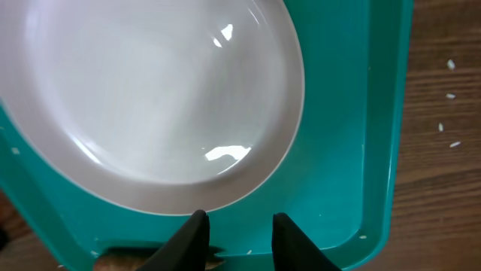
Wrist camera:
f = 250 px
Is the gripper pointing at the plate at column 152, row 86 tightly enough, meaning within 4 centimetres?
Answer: No.
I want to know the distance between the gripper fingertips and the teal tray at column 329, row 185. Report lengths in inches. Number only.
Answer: 4.7
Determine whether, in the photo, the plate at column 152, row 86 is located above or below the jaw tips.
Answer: Above.
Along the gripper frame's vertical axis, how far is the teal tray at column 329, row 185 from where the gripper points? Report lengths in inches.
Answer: 1.8 down
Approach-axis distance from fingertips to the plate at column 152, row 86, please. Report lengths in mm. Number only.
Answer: 84
